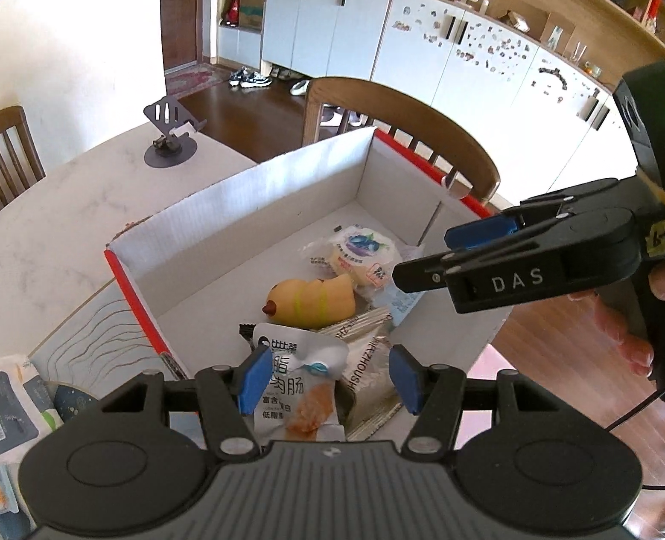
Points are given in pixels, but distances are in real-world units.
The straight-line distance between the spot at pixel (370,347) and the spot at pixel (136,343) is 21 cm.
The distance of the spot at pixel (460,286) from the spot at pixel (142,131) is about 54 cm.
Between the spot at pixel (563,226) and the spot at pixel (142,131), the nearer to the camera turns out to be the spot at pixel (563,226).
The spot at pixel (110,250) and the spot at pixel (327,232) are 23 cm apart.
